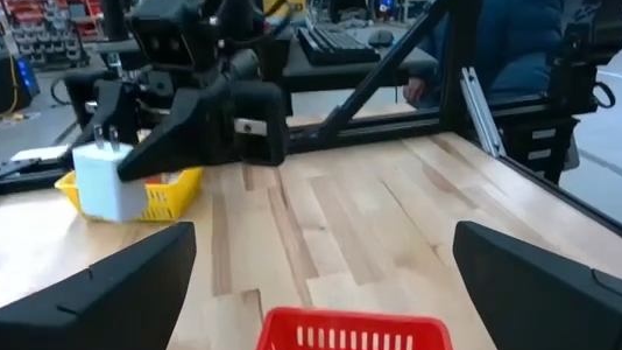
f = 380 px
**What is the remaining forward travel for the fingers to reach the white plug-in charger block near [112, 200] (cm)?**
11.9

**Before grasping the yellow tray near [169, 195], does the gripper need to go left? Answer yes or no.**
yes

**What left-right shift would put the TCP in line with the white plug-in charger block near [112, 200] (cm)? Use signs: + is right.**
-12.5

**The yellow tray — how far ahead of the fingertips along the approach axis (cm)?**
29.8

